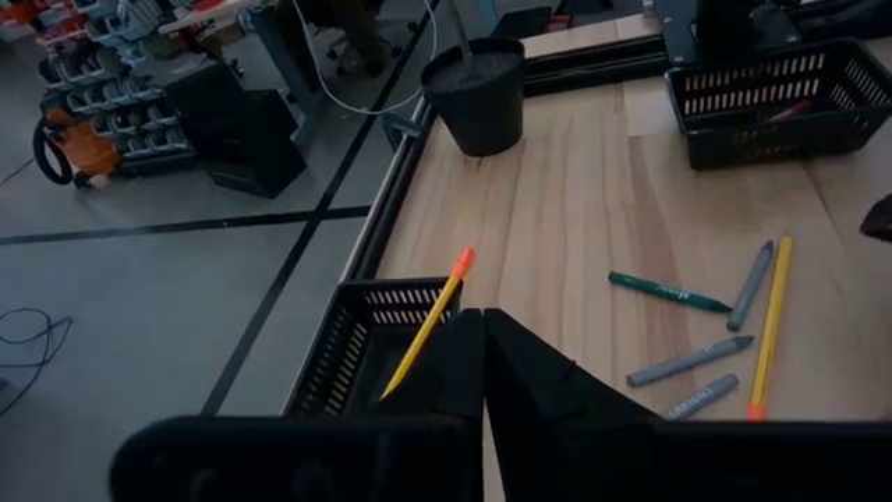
After rotating the image a quarter turn to the left, would the green pen at <633, 283> sit above or below the yellow pencil at <782, 267>?
(a) above
(b) below
-> (b) below
Which piece, right or left, would the green pen at <633, 283> land in if the picture were sliced top to bottom at a point between the yellow pencil at <782, 267> and the green pen at <633, 283>?
(a) right
(b) left
-> (b) left
